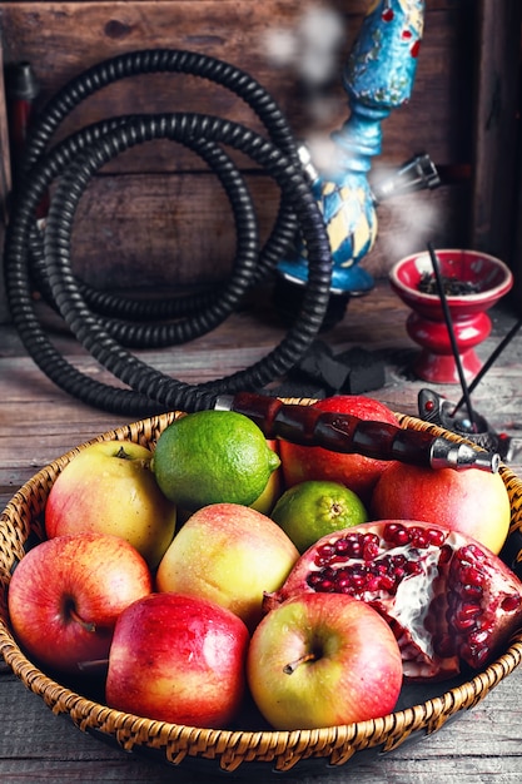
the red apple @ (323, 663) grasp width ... 6.9 cm
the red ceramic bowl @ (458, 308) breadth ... 7.4 cm
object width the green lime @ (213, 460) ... 4.7 cm
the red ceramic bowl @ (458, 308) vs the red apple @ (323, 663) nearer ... the red apple
